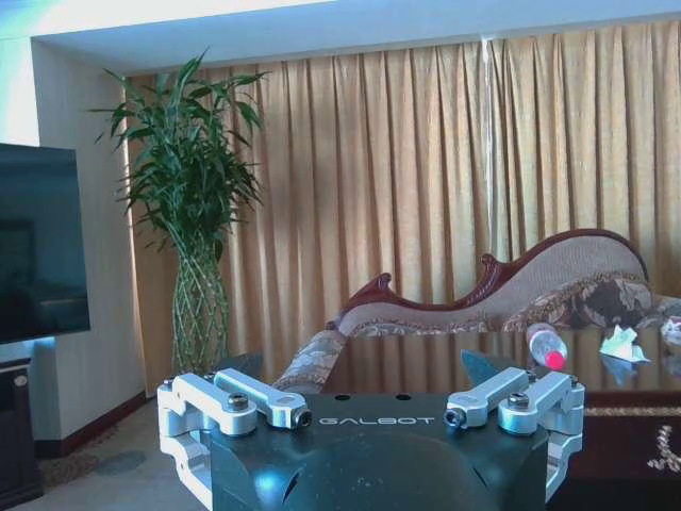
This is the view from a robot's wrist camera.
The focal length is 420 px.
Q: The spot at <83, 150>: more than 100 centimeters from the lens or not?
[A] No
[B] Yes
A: B
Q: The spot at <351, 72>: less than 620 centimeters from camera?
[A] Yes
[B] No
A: A
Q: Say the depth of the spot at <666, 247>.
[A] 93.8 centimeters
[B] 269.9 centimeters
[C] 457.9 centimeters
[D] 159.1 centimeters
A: B
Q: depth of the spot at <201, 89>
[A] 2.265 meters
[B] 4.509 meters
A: A
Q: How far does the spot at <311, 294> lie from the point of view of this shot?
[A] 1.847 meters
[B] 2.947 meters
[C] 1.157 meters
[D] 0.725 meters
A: B
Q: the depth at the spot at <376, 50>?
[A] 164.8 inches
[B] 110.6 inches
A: B
